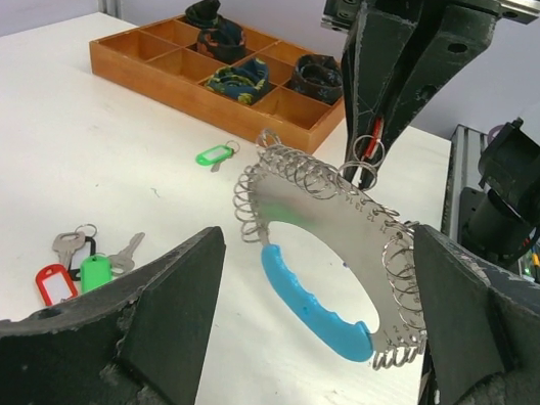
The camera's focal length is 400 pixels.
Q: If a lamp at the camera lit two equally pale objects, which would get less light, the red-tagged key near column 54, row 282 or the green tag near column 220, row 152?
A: the green tag
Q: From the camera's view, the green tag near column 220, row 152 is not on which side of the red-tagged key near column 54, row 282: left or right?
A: left
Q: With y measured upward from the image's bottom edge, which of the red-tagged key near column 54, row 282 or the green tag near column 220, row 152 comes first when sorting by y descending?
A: the green tag
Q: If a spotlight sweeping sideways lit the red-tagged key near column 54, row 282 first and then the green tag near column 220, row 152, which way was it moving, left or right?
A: right
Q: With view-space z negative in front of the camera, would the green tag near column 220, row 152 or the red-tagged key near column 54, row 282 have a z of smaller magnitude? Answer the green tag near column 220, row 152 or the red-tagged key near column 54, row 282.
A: the red-tagged key
